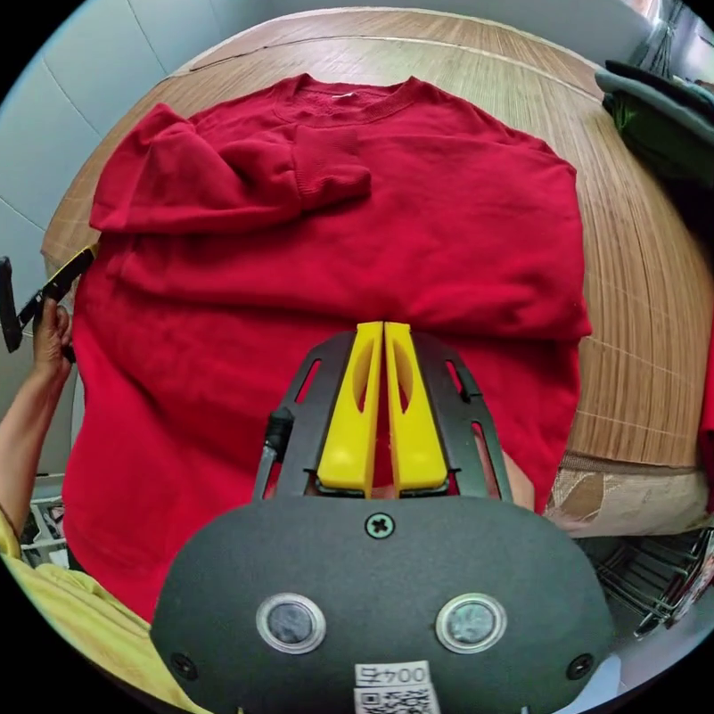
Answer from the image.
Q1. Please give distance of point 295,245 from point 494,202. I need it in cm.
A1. Around 21cm.

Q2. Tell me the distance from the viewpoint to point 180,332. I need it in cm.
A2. Roughly 23cm from the viewpoint.

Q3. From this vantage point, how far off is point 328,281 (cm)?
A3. It's about 21cm away.

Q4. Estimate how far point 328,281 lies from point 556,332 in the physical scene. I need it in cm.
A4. approx 20cm

